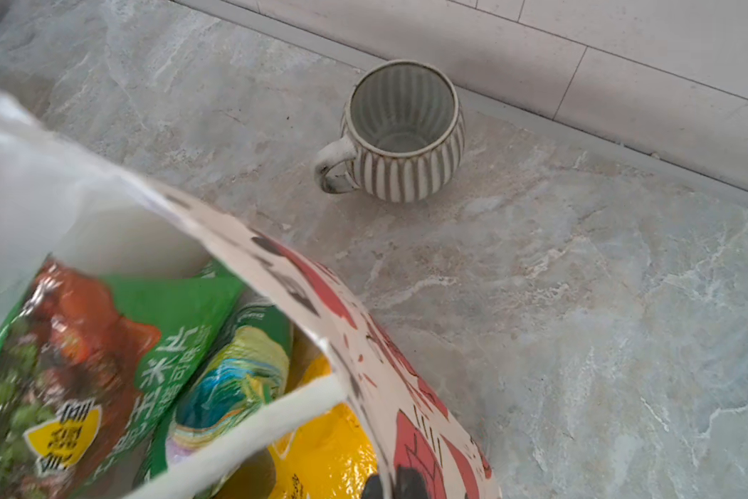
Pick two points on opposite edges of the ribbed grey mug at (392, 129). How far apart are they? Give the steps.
True size ≈ 10.5 cm
Edge pixels: (382, 199), (402, 61)
Apparent size = √((402 - 382)² + (199 - 61)²) = 139 px
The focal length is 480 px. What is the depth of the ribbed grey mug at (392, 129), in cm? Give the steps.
Distance = focal length · true size / apparent size = 480 · 10.5 / 139 = 36.3 cm
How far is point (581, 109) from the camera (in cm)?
45.3
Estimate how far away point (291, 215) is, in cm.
41.7
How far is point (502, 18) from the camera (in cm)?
40.6
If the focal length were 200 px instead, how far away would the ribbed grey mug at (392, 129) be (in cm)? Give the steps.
Distance = focal length · true size / apparent size = 200 · 10.5 / 139 = 15.1 cm
